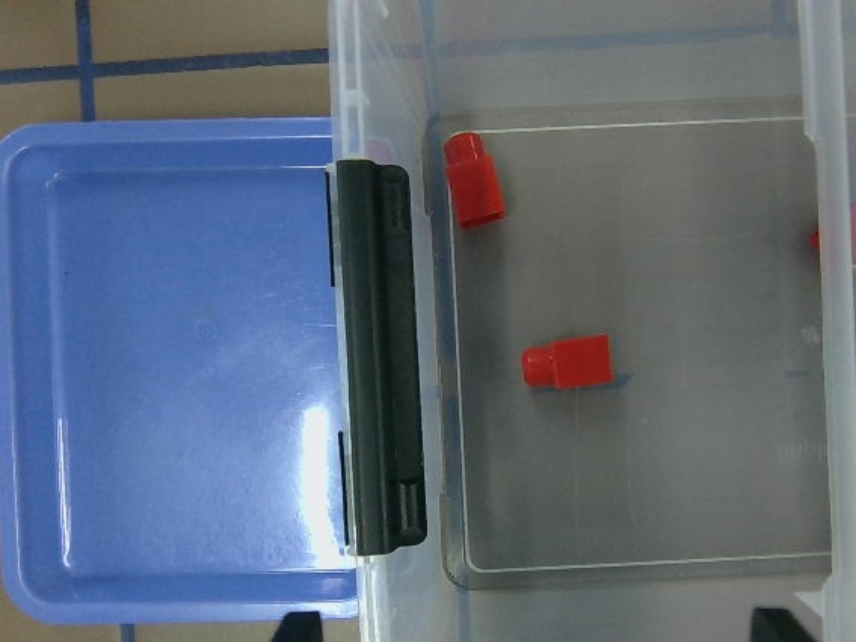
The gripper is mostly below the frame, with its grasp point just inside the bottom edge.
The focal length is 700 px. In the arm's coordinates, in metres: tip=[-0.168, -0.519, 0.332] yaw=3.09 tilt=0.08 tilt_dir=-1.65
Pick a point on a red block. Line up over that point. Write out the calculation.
Red block: pixel (578, 361)
Spot straight below the gripper: (504, 435)
Error right in the image ≈ 0.048 m
Error up in the image ≈ 0.053 m
Image right, in the arm's axes = (cos(yaw), sin(yaw)) = (cos(3.09), sin(3.09)) = (-0.999, 0.052)
Image up, in the arm's axes = (-sin(yaw), cos(yaw)) = (-0.052, -0.999)
Move = error right × image right + error up × image up = 0.048 × (-0.999, 0.052) + 0.053 × (-0.052, -0.999) = (-0.051, -0.050) m
New position = tip + move = (-0.168, -0.519) + (-0.051, -0.050) = (-0.219, -0.569) m
Distance to move = √((-0.051)² + (-0.050)²) = 0.071 m
Lined up before the move (within 0.02 m)? 0.071 ≥ 0.02, so no
